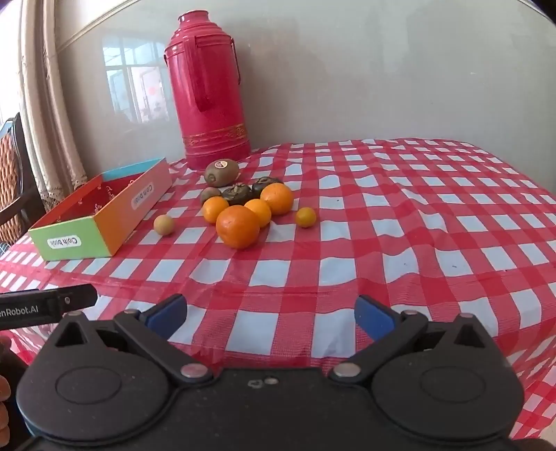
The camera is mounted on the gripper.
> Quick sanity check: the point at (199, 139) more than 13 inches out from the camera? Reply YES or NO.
YES
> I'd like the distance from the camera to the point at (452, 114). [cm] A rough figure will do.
It's 49 centimetres away.
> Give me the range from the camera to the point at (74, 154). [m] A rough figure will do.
Looks like 0.64 metres.
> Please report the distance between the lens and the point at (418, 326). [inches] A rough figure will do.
Somewhere near 3 inches.
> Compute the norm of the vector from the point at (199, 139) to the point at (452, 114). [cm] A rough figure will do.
~63 centimetres
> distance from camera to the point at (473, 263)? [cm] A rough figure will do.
It's roughly 17 centimetres from the lens.
